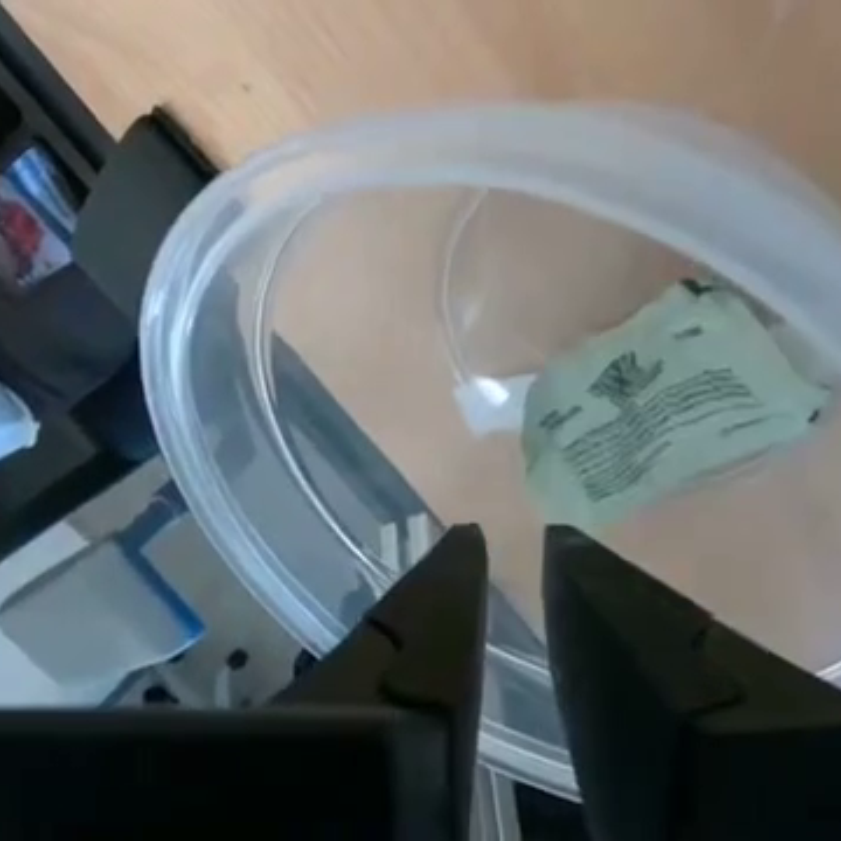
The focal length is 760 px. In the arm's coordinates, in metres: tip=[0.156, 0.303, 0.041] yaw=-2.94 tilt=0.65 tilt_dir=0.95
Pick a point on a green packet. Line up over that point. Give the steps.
Green packet: at (678, 393)
Spot straight below the gripper: (600, 402)
Offset right in the image: about 0.012 m
Offset up in the image: about 0.007 m
Image right, in the arm's axes = (cos(yaw), sin(yaw)) = (cos(-2.94), sin(-2.94)) = (-0.980, -0.200)
Image up, in the arm's axes = (-sin(yaw), cos(yaw)) = (0.200, -0.980)
Move = offset right * image right + offset up * image up = 0.012 * (-0.980, -0.200) + 0.007 * (0.200, -0.980) = (-0.010, -0.009) m
New position = tip + move = (0.156, 0.303) + (-0.010, -0.009) = (0.146, 0.294) m
Length of the move = sqrt((-0.010)^2 + (-0.009)^2) = 0.013 m
Already lined up (within 0.02 m)? 0.013 < 0.02, so yes
